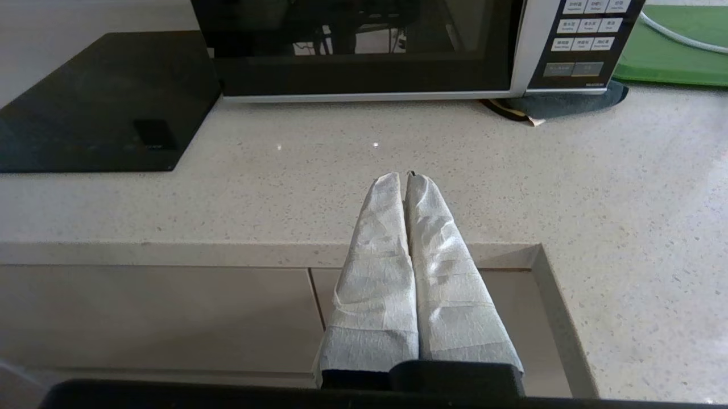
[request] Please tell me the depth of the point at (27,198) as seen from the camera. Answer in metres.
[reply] The depth is 0.404 metres.
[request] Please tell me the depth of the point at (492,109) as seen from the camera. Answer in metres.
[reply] The depth is 0.465 metres.
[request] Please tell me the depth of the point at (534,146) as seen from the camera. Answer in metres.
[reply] The depth is 0.416 metres.
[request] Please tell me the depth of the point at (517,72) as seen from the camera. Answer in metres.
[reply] The depth is 0.442 metres.
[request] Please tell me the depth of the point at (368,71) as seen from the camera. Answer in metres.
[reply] The depth is 0.458 metres.
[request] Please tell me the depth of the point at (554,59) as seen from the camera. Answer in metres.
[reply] The depth is 0.429 metres.
